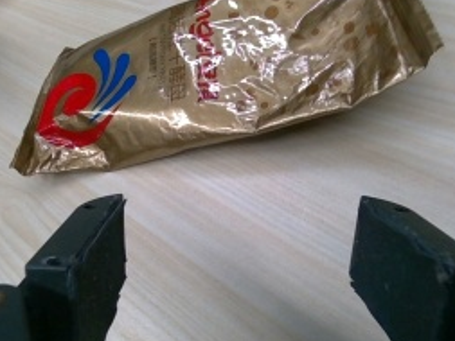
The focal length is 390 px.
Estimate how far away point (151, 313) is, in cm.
15.5
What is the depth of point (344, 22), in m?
0.160
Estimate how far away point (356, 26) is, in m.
0.156
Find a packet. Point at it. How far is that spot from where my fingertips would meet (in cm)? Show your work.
Where the fingertips would meet: pixel (231, 214), depth ≈ 11.2 cm
Packet: pixel (263, 56), depth ≈ 17.1 cm
Forward = object depth − fingertip depth = 17.1 − 11.2 = 5.9 cm
Right of the fingertips ≈ 1.9 cm
Down from the fingertips ≈ -6.6 cm
Straight-line distance = √(forward² + right² + down²) = √(5.9² + 1.9² + (-6.6)²) = 9.1 cm
